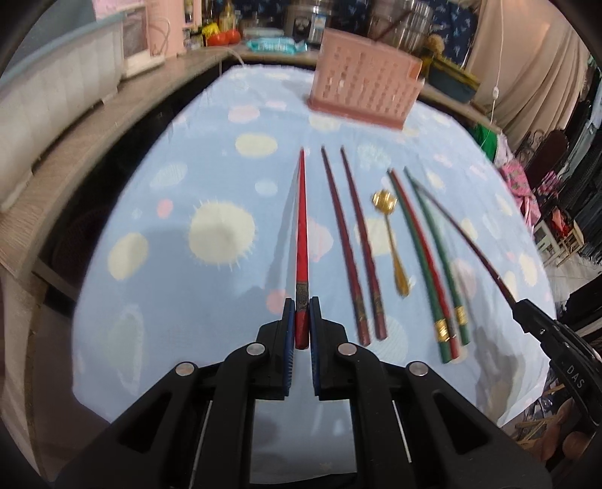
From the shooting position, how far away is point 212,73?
0.442 meters

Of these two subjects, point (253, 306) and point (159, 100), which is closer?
point (253, 306)

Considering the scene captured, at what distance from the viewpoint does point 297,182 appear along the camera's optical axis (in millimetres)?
239

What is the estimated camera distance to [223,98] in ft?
1.083

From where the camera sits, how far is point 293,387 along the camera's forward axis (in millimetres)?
136

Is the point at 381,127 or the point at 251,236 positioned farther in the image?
the point at 381,127

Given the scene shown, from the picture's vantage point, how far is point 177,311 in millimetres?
151

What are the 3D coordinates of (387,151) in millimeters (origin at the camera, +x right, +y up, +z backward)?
(126, 135, -302)

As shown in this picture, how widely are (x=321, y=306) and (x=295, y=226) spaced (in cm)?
7.6

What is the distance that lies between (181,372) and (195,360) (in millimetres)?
88

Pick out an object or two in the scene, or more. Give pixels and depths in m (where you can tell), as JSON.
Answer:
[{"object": "flower-shaped bowl", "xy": [384, 202], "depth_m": 0.233}, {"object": "bright red chopstick", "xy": [302, 230]}]

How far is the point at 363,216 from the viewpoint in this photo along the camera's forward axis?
0.227m

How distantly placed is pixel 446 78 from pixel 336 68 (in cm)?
71.3

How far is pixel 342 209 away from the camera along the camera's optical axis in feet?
0.748

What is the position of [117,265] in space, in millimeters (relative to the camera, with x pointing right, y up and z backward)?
(-165, -20, -159)

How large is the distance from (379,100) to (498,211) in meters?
0.284

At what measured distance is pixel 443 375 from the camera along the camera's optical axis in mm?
148

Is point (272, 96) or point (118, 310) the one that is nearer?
point (118, 310)
